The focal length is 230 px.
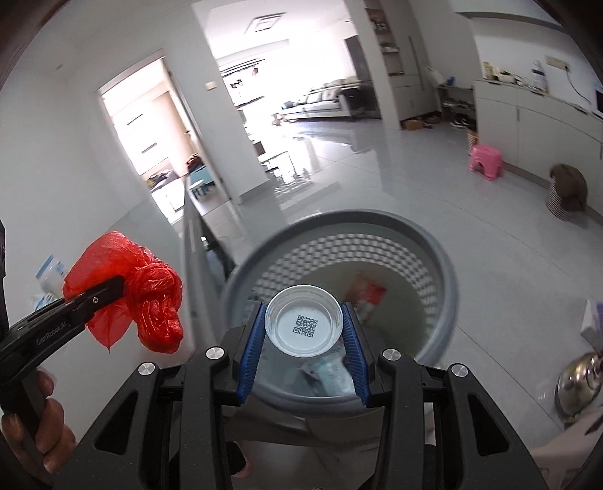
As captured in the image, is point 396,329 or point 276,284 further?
point 276,284

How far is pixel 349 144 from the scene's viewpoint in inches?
112.52

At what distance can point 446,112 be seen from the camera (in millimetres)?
2657

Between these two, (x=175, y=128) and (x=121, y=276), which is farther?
(x=175, y=128)

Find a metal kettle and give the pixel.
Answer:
(582, 385)

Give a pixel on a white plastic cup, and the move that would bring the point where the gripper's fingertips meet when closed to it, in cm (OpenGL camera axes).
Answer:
(303, 324), offset (-0.1, 0.1, 0.9)

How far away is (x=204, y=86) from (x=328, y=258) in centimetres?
230.6

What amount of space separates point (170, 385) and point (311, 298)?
0.085 meters

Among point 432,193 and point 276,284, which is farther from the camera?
point 432,193

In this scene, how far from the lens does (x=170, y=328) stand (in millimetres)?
133

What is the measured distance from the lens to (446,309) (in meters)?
0.168

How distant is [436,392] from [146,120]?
21.586 ft

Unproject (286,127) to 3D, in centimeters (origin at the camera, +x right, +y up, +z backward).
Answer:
(-40.5, 329.1, -524.5)

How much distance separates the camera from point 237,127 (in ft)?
6.629

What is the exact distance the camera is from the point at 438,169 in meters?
1.735

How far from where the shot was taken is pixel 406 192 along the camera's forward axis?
5.350ft

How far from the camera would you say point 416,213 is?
4.637 feet

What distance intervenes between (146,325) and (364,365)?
144 mm

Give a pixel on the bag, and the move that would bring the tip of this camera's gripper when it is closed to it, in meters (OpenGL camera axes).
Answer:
(139, 298), offset (-0.124, 0.006, -0.012)

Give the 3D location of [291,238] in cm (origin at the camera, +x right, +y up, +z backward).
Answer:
(-1.7, 2.8, -34.1)
